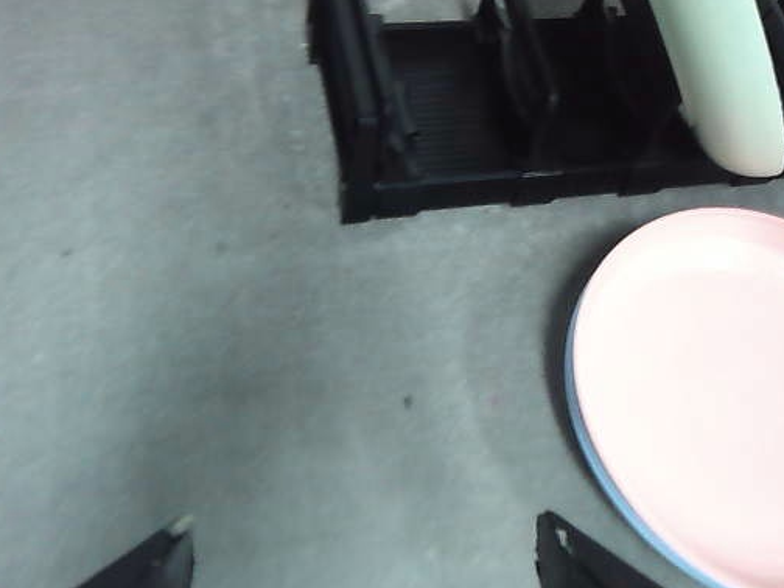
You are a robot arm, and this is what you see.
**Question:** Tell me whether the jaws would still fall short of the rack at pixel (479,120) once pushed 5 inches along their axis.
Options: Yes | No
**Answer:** Yes

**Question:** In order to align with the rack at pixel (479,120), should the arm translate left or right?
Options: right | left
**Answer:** right

